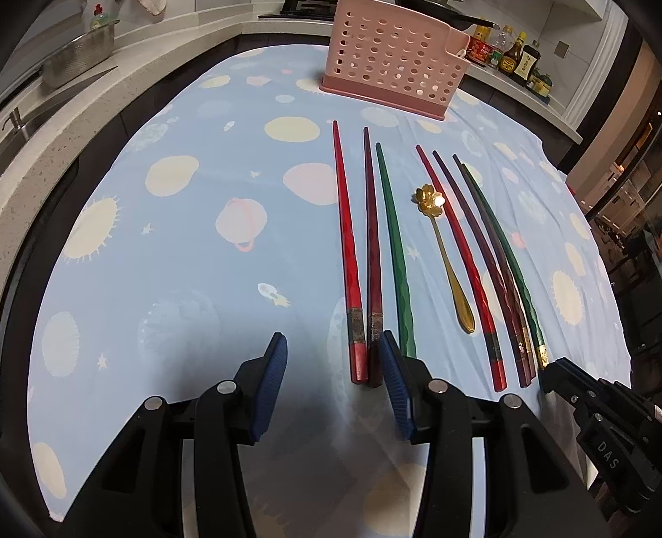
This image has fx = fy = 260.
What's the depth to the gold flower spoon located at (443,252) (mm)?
The camera is 175 mm from the gold flower spoon located at (443,252).
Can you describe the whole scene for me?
A surface covered with a light blue, space-patterned cloth stands in a kitchen, with chopsticks and a gold spoon laid out on it near a pink basket. Black gripper jaws reach in from the bottom, and another black robot part is at the right. Behind the cloth, a pale countertop curves around with a sink on the left and bottles on the right.
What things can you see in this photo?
There are red, dark brown and green chopsticks, a gold spoon, a pink basket with holes, a patterned blue cloth, some bottles on a counter and black robot grippers.
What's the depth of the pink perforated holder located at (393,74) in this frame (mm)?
I'd say 256 mm.
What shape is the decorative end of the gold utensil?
Like a flower with petals
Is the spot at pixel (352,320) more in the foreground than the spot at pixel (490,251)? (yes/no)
yes
